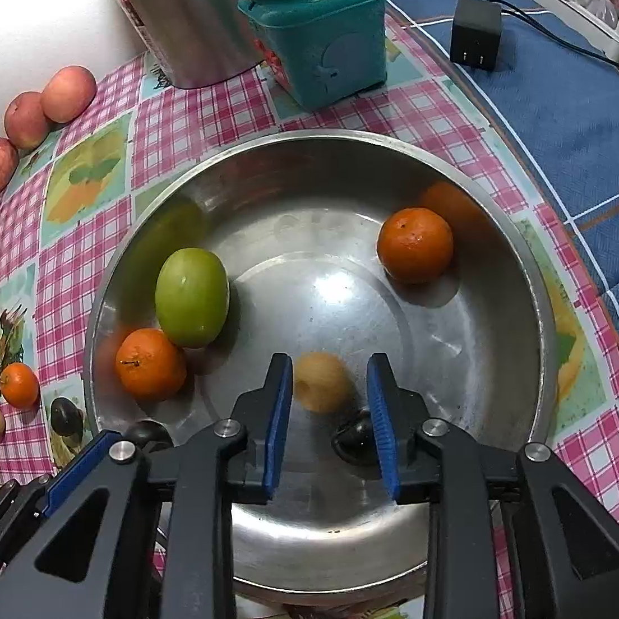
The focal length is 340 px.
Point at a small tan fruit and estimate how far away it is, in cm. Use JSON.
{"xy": [322, 380], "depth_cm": 16.2}
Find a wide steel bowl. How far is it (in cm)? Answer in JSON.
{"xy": [524, 272], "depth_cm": 13.1}
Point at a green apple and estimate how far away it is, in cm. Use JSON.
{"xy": [190, 298], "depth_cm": 15.3}
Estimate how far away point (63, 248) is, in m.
0.23
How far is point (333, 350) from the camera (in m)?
0.17
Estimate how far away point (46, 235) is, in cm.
24.0
